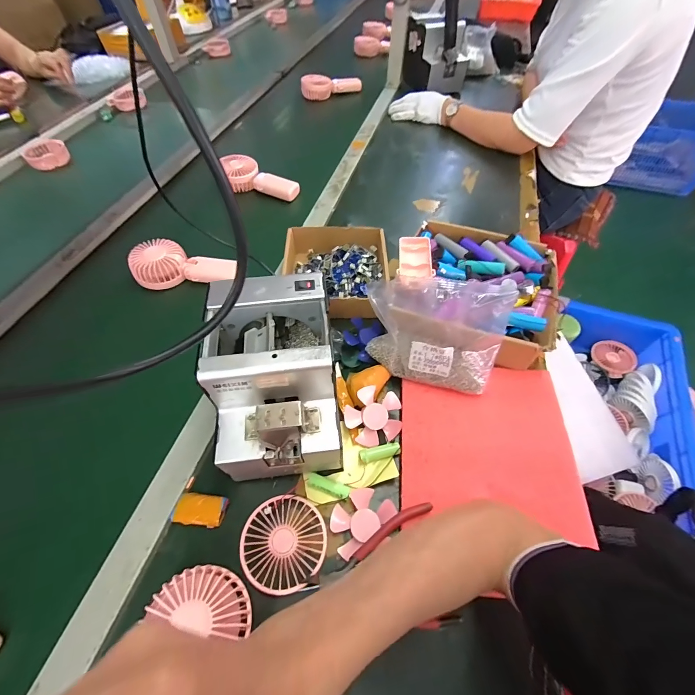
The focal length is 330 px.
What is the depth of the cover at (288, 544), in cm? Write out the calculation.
Edge pixels: (282, 494), (282, 596)
Actual size ≈ 10.6 cm
Size in pixels = 596 - 494 = 102 px
Depth = focal length * actual size / size in pixels = 330 * 10.6 / 102 = 34.3 cm
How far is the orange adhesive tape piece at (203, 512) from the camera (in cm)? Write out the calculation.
Edge pixels: (175, 506), (224, 514)
Actual size ≈ 5.5 cm
Size in pixels = sqrt((224 - 175)^2 + (514 - 506)^2) = 50 px
Depth = focal length * actual size / size in pixels = 330 * 5.5 / 50 = 36.3 cm
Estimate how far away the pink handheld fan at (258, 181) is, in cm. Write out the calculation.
Edge pixels: (224, 171), (299, 184)
Actual size ≈ 16.1 cm
Size in pixels = sqrt((299 - 224)^2 + (184 - 171)^2) = 76 px
Depth = focal length * actual size / size in pixels = 330 * 16.1 / 76 = 69.9 cm
